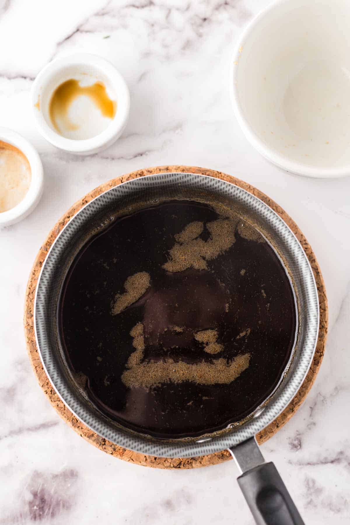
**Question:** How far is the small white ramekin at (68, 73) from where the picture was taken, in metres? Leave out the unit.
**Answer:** 0.398

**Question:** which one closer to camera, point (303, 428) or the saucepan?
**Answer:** saucepan

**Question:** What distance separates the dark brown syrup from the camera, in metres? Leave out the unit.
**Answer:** 0.364

